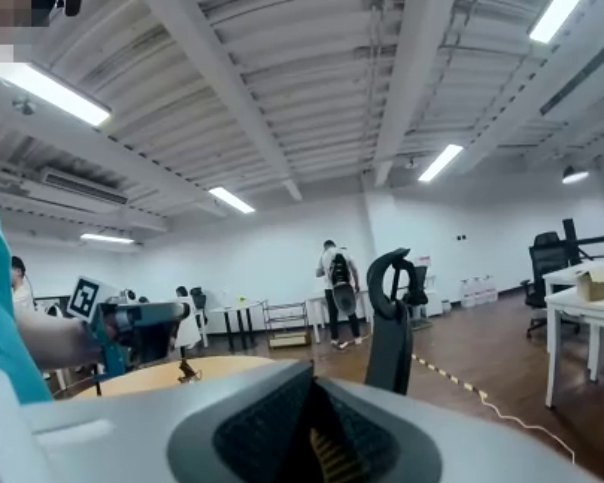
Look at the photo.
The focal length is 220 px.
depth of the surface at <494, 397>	1169 mm.
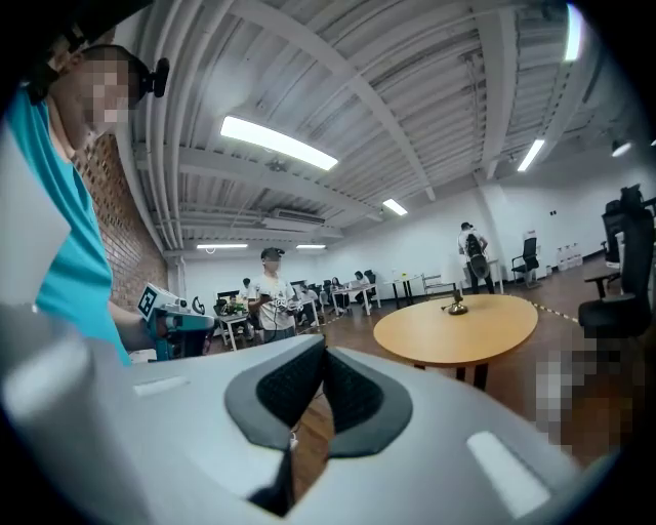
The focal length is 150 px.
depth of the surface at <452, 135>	1962 mm.
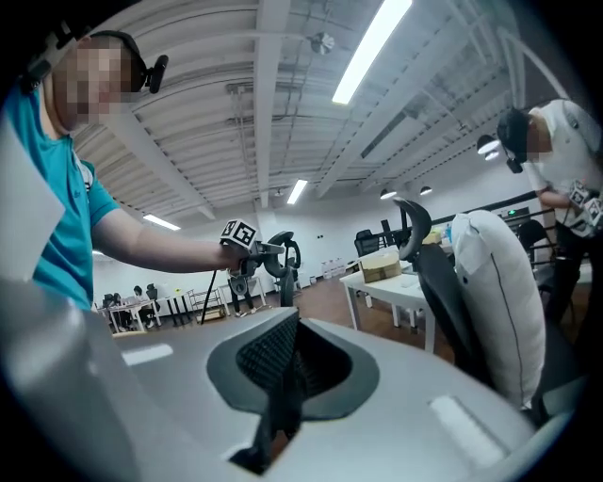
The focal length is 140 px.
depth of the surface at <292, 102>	1746 mm.
